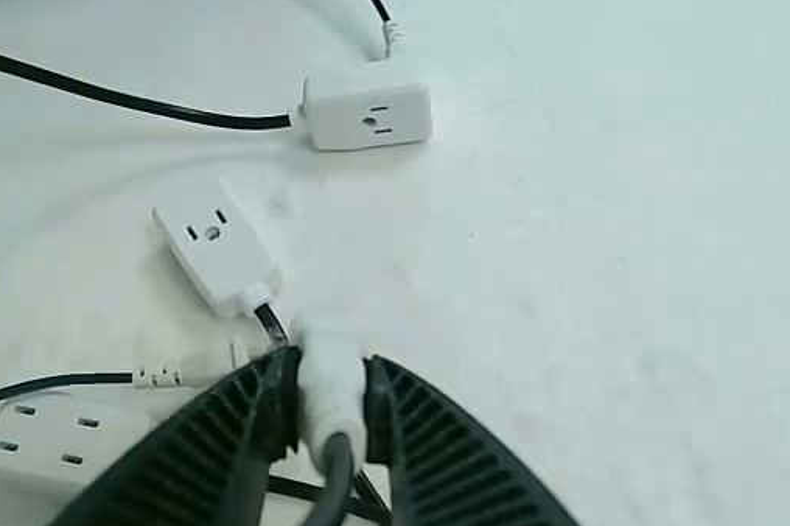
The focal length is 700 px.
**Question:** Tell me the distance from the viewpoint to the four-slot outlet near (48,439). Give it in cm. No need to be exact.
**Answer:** 22 centimeters.

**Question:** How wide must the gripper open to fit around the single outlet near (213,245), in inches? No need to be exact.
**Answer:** 1 inch.

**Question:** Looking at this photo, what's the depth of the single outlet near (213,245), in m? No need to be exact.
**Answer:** 0.25 meters.

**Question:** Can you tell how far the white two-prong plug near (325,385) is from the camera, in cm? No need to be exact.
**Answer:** 13 centimeters.

